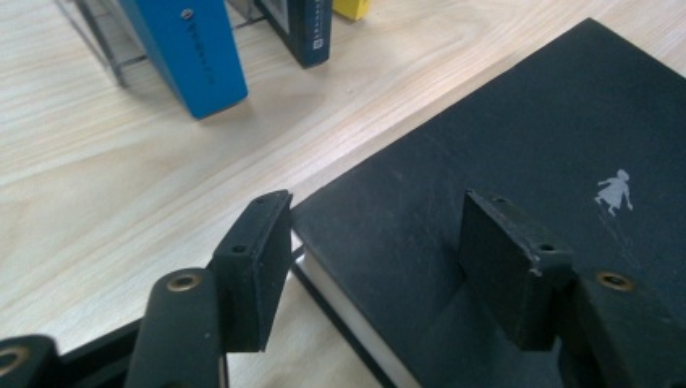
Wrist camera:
Input: Which is closest to the camera between pixel <308, 362> and pixel <405, 97>?
Output: pixel <308, 362>
Input: Which is closest to the camera between pixel <256, 261> and pixel <107, 235>?
Output: pixel <256, 261>
Input: Which is closest to the camera between pixel <515, 146> and pixel <491, 290>?
Output: pixel <491, 290>
Input: Report the depth value at pixel <567, 217>. Report lengths in centimeters. Digits only.
Output: 11.1
Input: How much is the distance from pixel <405, 97> to pixel <491, 290> (centimeters)? Digits only.
Output: 13.8
